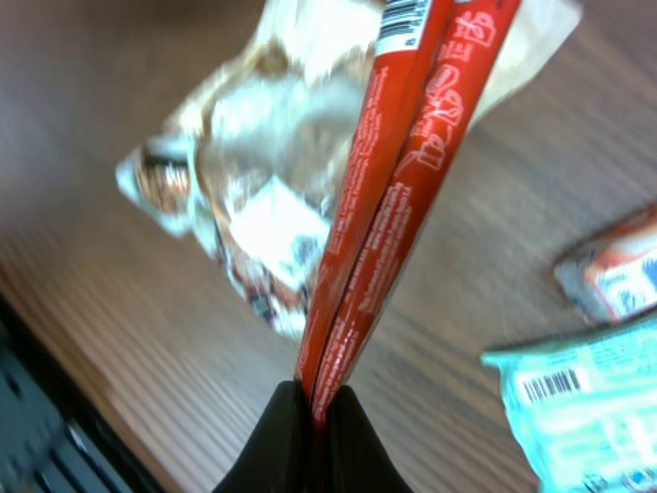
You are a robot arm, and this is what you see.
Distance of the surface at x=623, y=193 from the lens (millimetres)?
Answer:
220 millimetres
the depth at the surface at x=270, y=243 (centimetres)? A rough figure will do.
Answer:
24 centimetres
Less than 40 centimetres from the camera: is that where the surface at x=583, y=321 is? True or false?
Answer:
true
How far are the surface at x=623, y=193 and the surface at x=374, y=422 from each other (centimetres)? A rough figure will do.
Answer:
18 centimetres
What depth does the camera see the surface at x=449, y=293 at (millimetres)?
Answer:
242 millimetres
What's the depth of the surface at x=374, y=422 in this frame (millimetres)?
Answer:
252 millimetres
